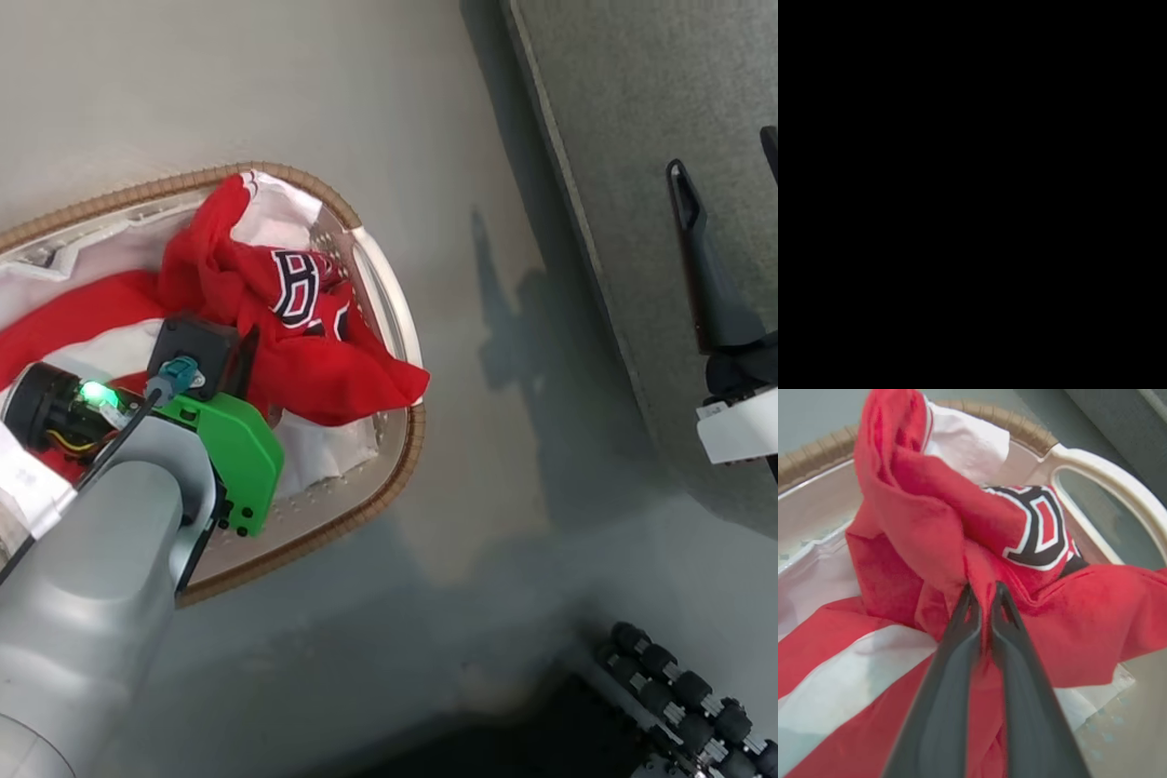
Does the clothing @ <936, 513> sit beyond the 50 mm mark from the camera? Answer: Yes
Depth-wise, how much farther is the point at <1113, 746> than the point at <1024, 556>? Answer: 59 mm more distance.
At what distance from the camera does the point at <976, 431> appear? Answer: Roughly 126 mm.
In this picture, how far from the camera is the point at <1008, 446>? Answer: It's 142 mm away.
